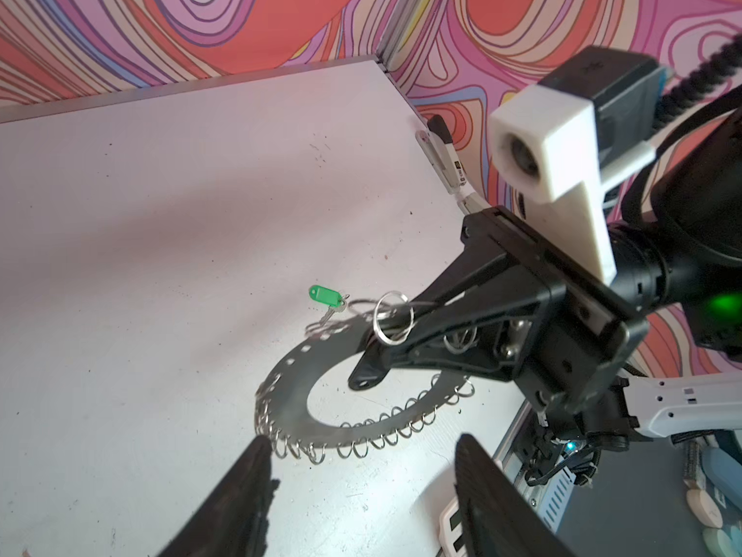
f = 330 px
* **lateral move to align with the green tag located at (325, 296):** 2 inches to the left
